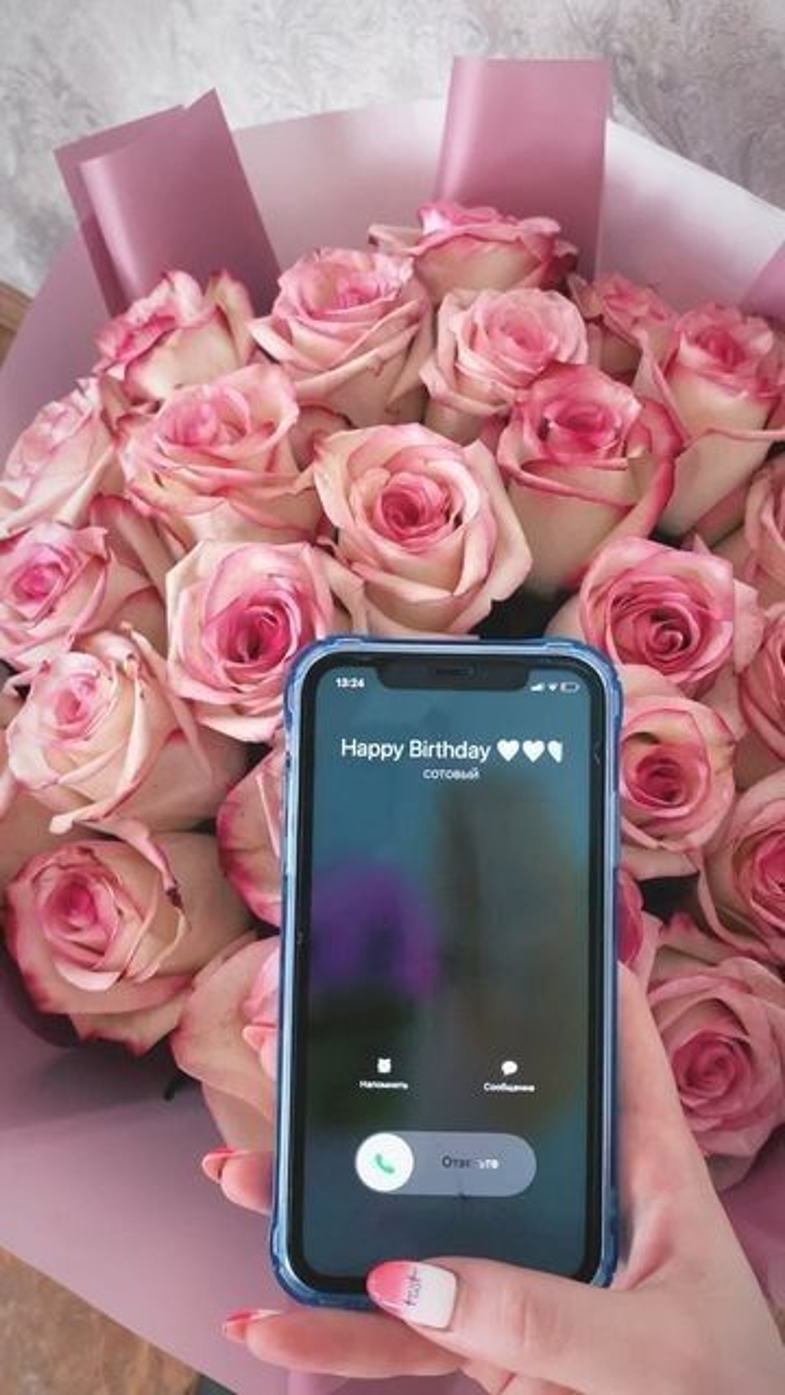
(1) Along the viewing direction, how far away is the smartphone? I need it in cm. Write numbers in words.
Solution: Fifty-two centimetres
(2) How far is the smartphone near (448, 964) from the blue phone case near (291, 942)? I need it in cm. Write numbers in words.
Solution: Four centimetres
(3) From where this photo was taken, how far away is the rose bud near (583, 469)? I need it in cm. Write numbers in words.
Solution: Fifty-six centimetres
(4) At what distance from the camera does the blue phone case appear? I need it in cm. Write numbers in words.
Solution: Fifty-one centimetres
(5) The surface at (718, 604) is how far from the camera? I need it in cm. Write numbers in words.
Solution: Fifty-four centimetres
(6) How far away does the surface at (618, 604) sit from the point where this was shot? I need it in cm. Write numbers in words.
Solution: Fifty-five centimetres
(7) Measure the straight-line distance from the surface at (618, 604) to the rose bud near (583, 469). I need it in cm. Write numbers in words.
Solution: Four centimetres
(8) How much is the distance from the surface at (637, 450) to the surface at (718, 604)? I need it in cm. Write numbers in words.
Solution: Five centimetres
